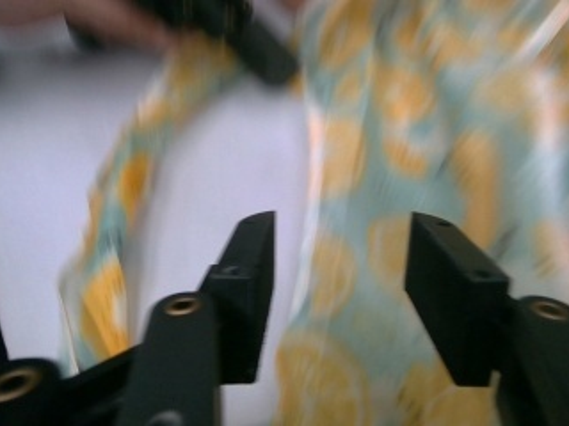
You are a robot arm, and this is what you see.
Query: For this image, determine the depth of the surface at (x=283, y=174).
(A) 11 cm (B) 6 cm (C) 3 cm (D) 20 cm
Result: D
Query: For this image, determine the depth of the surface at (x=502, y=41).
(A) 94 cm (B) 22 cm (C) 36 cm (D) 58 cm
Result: B
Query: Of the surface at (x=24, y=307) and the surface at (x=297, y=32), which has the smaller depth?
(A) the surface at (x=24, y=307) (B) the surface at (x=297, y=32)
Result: A
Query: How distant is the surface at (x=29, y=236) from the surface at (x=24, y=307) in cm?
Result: 4 cm
